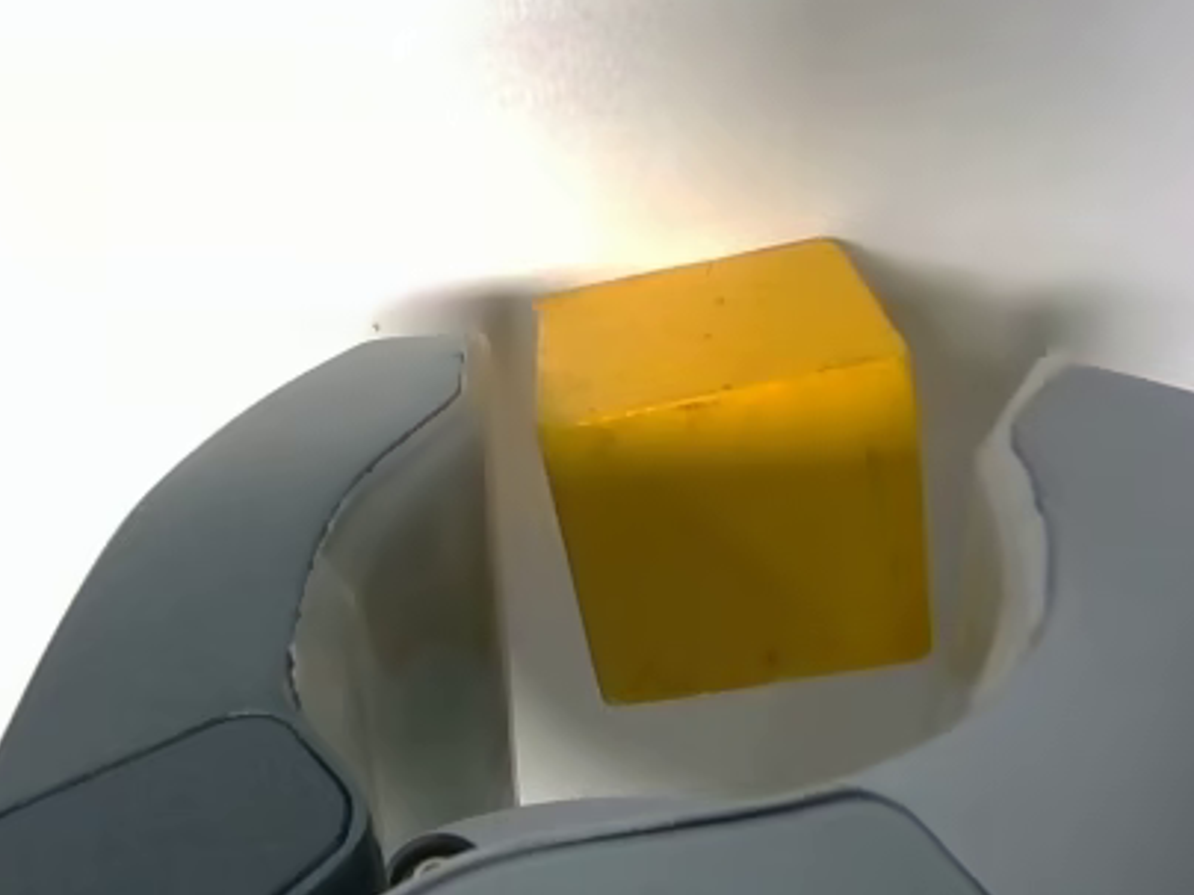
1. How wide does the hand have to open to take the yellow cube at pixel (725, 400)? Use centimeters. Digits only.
3.8
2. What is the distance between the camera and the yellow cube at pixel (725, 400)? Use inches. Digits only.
4.7
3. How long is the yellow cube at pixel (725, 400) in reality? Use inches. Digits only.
2.1
